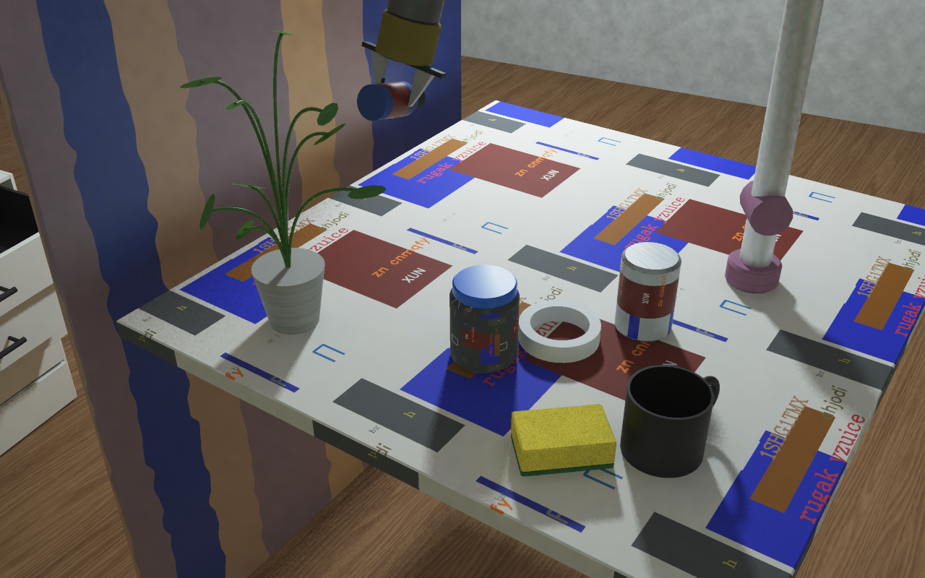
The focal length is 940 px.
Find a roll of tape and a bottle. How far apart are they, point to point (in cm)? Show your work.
Roll of tape: at (559, 347), depth ≈ 116.2 cm
Bottle: at (386, 100), depth ≈ 114.3 cm
Offset across the image ≈ 36.7 cm
Depth offset = 116.2 - 114.3 = 1.9 cm
Distance = √(offset across the image² + depth offset²) = √(36.7² + 1.9²) = 36.7 cm
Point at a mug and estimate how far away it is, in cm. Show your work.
Location: (663, 435)
Edge pixels: (651, 474), (678, 367)
Span in the image = √((678 - 651)² + (474 - 367)²) = 110 px
Physical span ≈ 12.2 cm
Depth = focal length × physical span / span in the image = 940 × 12.2 / 110 = 104.3 cm
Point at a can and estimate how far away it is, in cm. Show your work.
Location: (647, 291)
Edge pixels: (639, 341), (653, 243)
Span in the image = √((653 - 639)² + (341 - 243)²) = 99 px
Physical span ≈ 12.6 cm
Depth = focal length × physical span / span in the image = 940 × 12.6 / 99 = 119.6 cm
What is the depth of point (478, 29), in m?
4.268
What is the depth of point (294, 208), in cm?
162.5
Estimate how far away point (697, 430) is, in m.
0.979
